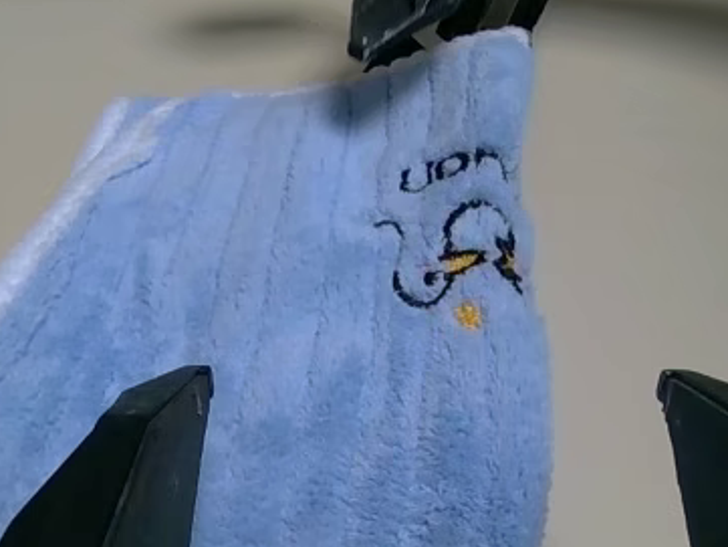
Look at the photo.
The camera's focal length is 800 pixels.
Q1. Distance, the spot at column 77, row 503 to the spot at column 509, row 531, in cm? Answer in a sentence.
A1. The Euclidean distance from the spot at column 77, row 503 to the spot at column 509, row 531 measures 8.9cm.

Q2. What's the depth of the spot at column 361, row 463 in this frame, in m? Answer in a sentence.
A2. The z-distance from the camera to the spot at column 361, row 463 is 0.153m.

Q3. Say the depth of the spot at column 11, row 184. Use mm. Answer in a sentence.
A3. Along the camera's viewing axis, the spot at column 11, row 184 is 258mm out.

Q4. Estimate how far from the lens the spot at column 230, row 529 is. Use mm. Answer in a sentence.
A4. Looking through the camera, the spot at column 230, row 529 is about 151mm away.

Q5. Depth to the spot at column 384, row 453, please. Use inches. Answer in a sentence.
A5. From where the picture was taken, the spot at column 384, row 453 is about 6.0in away.

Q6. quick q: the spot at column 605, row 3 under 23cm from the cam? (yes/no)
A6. no

